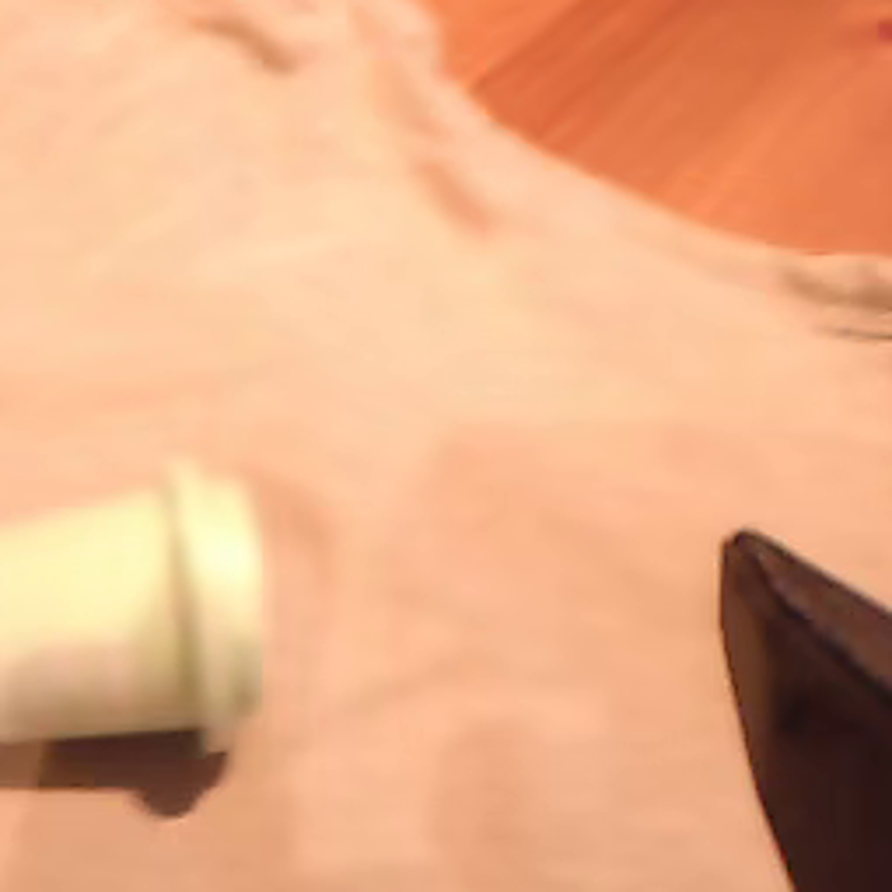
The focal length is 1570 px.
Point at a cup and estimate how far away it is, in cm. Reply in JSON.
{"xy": [110, 610], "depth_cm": 18.8}
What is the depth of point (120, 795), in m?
0.198
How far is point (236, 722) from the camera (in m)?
0.195
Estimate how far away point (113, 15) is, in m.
0.302
